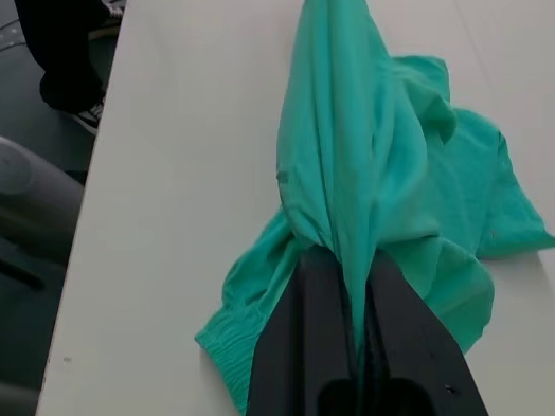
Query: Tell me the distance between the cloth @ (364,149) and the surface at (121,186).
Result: 0.254 metres
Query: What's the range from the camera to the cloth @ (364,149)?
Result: 0.099 metres
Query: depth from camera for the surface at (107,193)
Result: 0.310 metres
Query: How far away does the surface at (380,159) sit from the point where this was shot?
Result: 0.106 metres
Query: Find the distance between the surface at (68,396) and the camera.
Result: 0.245 metres
